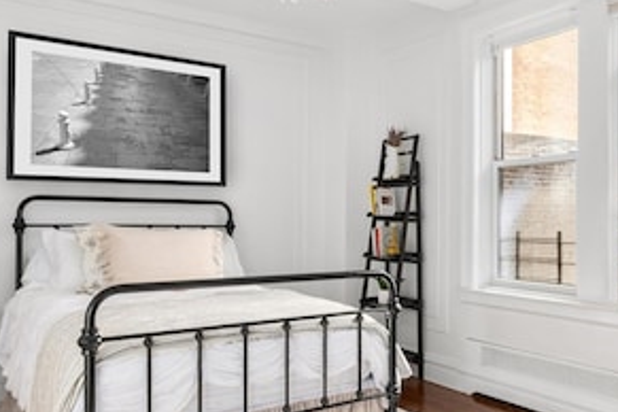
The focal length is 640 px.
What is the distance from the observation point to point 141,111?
444 centimetres

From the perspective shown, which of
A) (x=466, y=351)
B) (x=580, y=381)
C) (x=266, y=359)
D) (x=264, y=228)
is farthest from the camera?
(x=264, y=228)

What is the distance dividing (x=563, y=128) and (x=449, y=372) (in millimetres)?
1763

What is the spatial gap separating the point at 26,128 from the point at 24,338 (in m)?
1.48

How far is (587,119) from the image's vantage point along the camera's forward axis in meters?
3.34

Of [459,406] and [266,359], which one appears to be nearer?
[266,359]

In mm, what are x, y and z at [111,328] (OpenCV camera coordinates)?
(-739, 469, 2513)

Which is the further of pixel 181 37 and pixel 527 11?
pixel 181 37

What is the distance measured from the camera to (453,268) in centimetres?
422

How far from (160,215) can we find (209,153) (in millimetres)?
555

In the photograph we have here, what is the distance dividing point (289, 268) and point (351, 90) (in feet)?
4.99

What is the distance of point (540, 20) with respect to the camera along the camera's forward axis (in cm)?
376

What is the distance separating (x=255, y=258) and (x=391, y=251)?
1.06m

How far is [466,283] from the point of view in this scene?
4.09m

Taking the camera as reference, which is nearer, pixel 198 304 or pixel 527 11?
pixel 198 304

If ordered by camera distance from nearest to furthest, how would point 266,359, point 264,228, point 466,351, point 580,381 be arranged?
point 266,359 < point 580,381 < point 466,351 < point 264,228

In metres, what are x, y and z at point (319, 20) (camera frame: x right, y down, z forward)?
(0.10, -1.39, 4.86)

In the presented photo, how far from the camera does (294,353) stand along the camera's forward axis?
2716 mm

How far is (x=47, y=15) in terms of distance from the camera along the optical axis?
13.8 ft

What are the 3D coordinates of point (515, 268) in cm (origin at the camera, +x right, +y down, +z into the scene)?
(133, 41, 398)

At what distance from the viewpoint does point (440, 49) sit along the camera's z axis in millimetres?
4387

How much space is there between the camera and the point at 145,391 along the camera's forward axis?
2389 millimetres

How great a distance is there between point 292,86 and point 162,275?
81.7 inches
